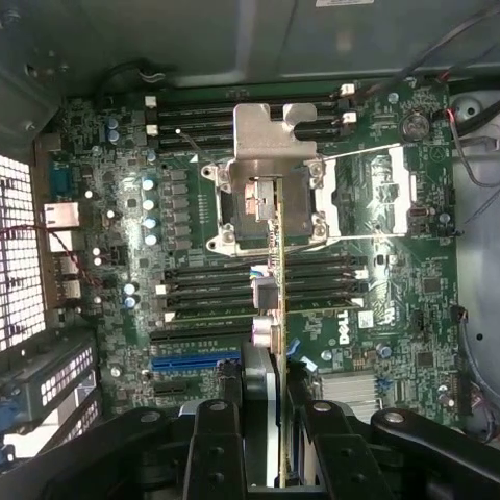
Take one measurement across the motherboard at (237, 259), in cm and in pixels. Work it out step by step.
Real span ≈ 30.6 cm
Edges: (52, 267), (455, 250)
Span in pixels = √((455 − 52)² + (267 − 250)²) = 403 px
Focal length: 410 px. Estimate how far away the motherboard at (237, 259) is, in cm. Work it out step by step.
Distance from the camera = focal length × real span / span in pixels = 410 × 30.6 / 403 = 31.1 cm
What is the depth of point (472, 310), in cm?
33.8
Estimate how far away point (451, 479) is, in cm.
8.6
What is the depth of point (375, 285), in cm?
31.9
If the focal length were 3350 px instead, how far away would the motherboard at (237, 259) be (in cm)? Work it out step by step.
Distance from the camera = focal length × real span / span in pixels = 3350 × 30.6 / 403 = 254.4 cm
